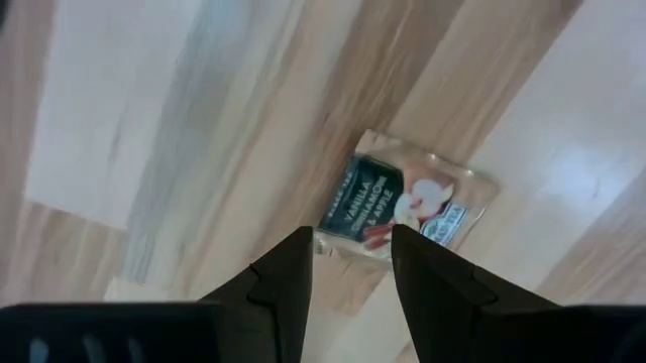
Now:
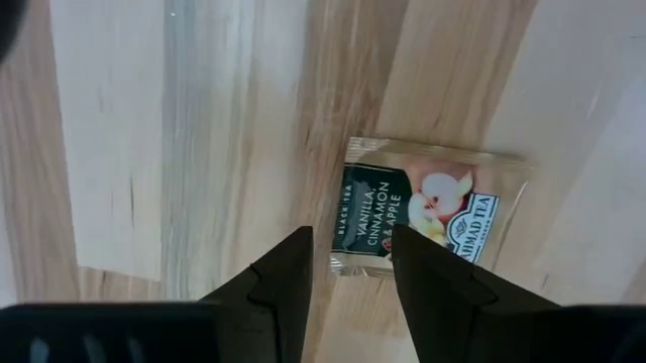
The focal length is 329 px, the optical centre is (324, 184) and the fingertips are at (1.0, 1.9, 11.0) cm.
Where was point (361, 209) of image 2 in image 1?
[354, 196]
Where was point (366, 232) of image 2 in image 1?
[353, 218]
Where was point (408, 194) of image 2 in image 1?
[399, 192]
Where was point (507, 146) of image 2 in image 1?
[485, 168]
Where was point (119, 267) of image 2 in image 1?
[77, 209]
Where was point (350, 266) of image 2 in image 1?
[329, 246]
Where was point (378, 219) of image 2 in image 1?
[367, 208]
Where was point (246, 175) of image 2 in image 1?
[254, 144]
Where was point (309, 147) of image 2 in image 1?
[322, 132]
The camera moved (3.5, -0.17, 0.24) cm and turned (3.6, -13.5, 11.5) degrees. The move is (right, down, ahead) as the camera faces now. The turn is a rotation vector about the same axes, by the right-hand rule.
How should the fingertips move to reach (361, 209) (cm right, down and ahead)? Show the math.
In image 1: (354, 196)
Lens distortion: small
With the camera's turn undone = (354, 196) rotated by (-3.6, 13.5, -11.5) degrees = (439, 203)
Parallax in x = 439 - 361 = 78 px
Pixels from centre = 439 - 324 = 115 px
Depth = (focal length × move right - pixels from centre × move ahead) / parallax = (329 × 3.5 - 115 × 0.24) / 78 = (1151.5 - 27.6) / 78 = 1123.9 / 78 = 14.4 cm
Right of the camera = (x - centre x) × depth / focal length = (361 - 324) × 14.4 / 329 = 1.6 cm
Down from the camera = (y - centre y) × depth / focal length = (209 - 184) × 14.4 / 329 = 1.1 cm
From the fingertips = (right, down, depth) - fingertips = (1.6, 1.1, 14.4) - (1.0, 1.9, 11.0) = (0.6, -0.8, 3.4) cm
Between the fingers? no
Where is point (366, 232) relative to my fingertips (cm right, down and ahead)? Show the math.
In image 1: (353, 218)
Lens distortion: small
With the camera's turn undone = (353, 218) rotated by (-3.6, 13.5, -11.5) degrees = (443, 226)
Parallax in x = 443 - 366 = 77 px
Pixels from centre = 443 - 324 = 119 px
Depth = (focal length × move right - pixels from centre × move ahead) / parallax = (329 × 3.5 - 119 × 0.24) / 77 = (1151.5 - 28.56) / 77 = 1122.94 / 77 = 14.6 cm
Right of the camera = (x - centre x) × depth / focal length = (366 - 324) × 14.6 / 329 = 1.9 cm
Down from the camera = (y - centre y) × depth / focal length = (232 - 184) × 14.6 / 329 = 2.1 cm
From the fingertips = (right, down, depth) - fingertips = (1.9, 2.1, 14.6) - (1.0, 1.9, 11.0) = (0.9, 0.2, 3.6) cm
Between the fingers? no
